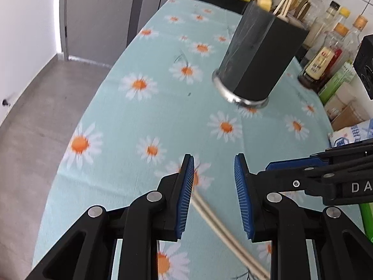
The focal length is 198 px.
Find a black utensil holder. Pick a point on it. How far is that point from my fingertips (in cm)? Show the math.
Where the fingertips would meet: pixel (215, 162), depth ≈ 13.1 cm
Black utensil holder: pixel (259, 60), depth ≈ 28.7 cm
Forward = object depth − fingertip depth = 28.7 − 13.1 = 15.6 cm
Right of the fingertips ≈ 6.6 cm
Down from the fingertips ≈ -11.1 cm
Total distance = √(forward² + right² + down²) = √(15.6² + 6.6² + (-11.1)²) = 20.3 cm
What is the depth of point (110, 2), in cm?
109.3
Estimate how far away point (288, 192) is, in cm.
25.0
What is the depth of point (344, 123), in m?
0.367
